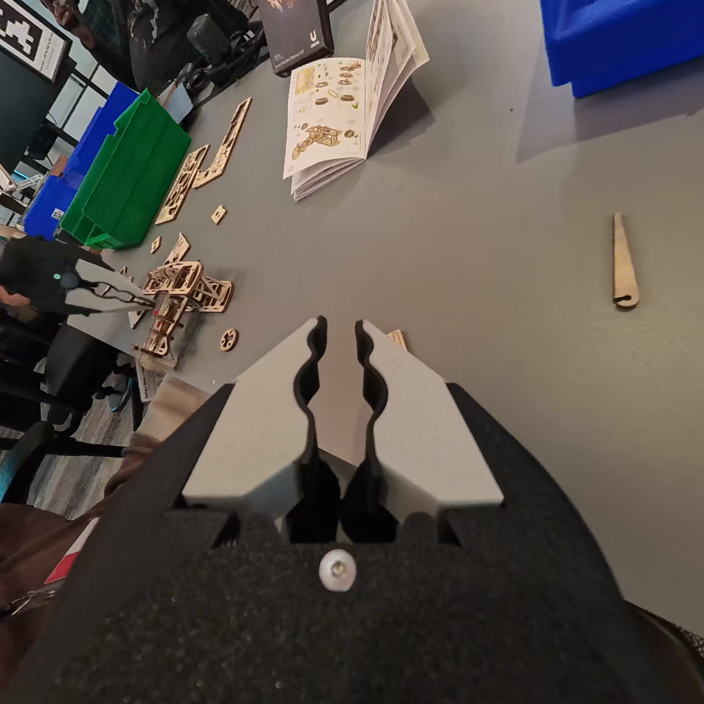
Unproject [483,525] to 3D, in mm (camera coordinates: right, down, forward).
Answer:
(25, 33, 60)

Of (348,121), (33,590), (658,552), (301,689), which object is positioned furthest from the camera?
(348,121)

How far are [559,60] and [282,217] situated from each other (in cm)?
26.5

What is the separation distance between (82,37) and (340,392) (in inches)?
79.63

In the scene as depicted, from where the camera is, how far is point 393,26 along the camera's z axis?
0.24 meters

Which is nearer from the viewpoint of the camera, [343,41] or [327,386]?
[327,386]

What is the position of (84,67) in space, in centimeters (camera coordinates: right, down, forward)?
(-339.1, -360.5, 391.0)

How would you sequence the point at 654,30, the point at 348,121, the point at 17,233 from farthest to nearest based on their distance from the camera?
1. the point at 17,233
2. the point at 348,121
3. the point at 654,30

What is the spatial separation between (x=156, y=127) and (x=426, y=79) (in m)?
0.60

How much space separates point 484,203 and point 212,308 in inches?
11.80

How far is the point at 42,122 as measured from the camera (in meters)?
2.81

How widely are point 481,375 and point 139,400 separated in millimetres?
1821

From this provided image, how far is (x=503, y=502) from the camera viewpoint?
0.210 feet

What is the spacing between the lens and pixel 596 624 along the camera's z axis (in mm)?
47

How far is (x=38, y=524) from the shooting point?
315 mm

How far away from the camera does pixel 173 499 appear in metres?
0.06

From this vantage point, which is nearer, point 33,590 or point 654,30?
point 654,30

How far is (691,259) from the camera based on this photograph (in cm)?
14.3

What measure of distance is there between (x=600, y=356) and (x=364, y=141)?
0.28 meters

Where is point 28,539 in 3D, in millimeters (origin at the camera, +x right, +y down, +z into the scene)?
(-314, 182, 293)

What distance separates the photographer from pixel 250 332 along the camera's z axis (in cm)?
31.4

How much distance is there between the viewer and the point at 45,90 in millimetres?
2789

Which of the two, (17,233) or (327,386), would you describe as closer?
(327,386)
